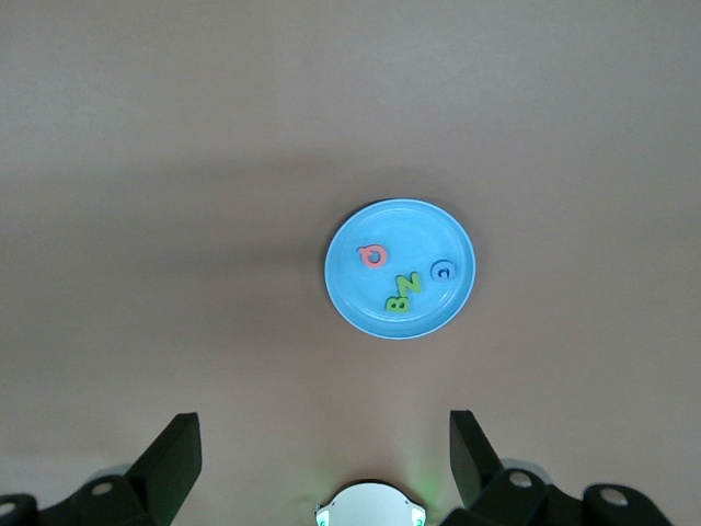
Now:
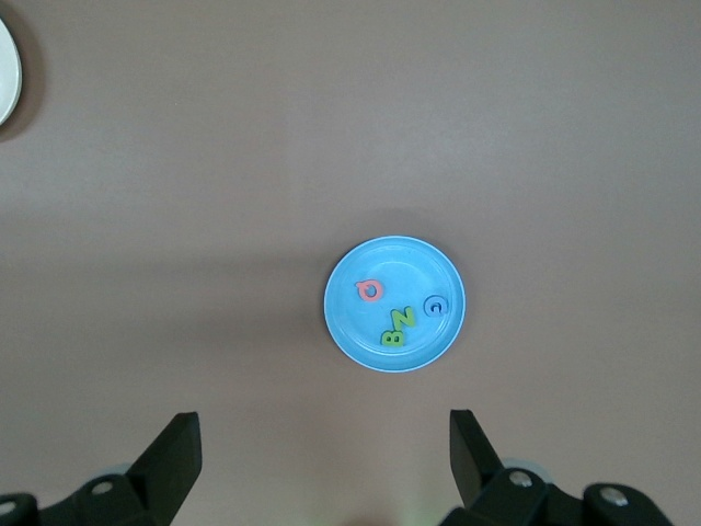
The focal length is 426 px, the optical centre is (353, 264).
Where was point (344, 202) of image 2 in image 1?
[344, 160]
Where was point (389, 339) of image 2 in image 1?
[394, 305]
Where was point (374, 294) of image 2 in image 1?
[377, 259]
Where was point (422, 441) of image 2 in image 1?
[426, 401]
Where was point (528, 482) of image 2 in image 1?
on the gripper
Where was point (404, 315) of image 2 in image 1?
[410, 280]
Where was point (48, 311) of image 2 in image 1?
[34, 283]
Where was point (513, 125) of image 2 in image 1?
[537, 67]
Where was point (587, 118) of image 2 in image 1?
[625, 57]
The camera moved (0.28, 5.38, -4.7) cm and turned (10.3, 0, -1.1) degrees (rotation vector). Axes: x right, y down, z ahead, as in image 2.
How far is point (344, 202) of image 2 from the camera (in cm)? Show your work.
In image 1: (344, 160)
Lens distortion: small
With the camera's turn undone = (344, 160) rotated by (-10.3, 0, 1.1) degrees = (345, 238)
Disparity in y = 238 - 202 = 36 px
Pixels from centre = 238 - 264 = -26 px
Depth = (focal length * move down - pixels from centre * move ahead) / disparity = (426 * 5.38 - (-26) * (-4.7)) / 36 = (2291.88 - 122.2) / 36 = 2169.68 / 36 = 60.3 cm
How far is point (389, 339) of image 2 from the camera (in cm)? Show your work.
In image 1: (394, 305)
Lens distortion: small
With the camera's turn undone = (394, 305) rotated by (-10.3, 0, 1.1) degrees = (394, 385)
Disparity in y = 385 - 339 = 46 px
Pixels from centre = 385 - 264 = 121 px
Depth = (focal length * move down - pixels from centre * move ahead) / disparity = (426 * 5.38 - 121 * (-4.7)) / 46 = (2291.88 - (-568.7)) / 46 = 2860.58 / 46 = 62.2 cm
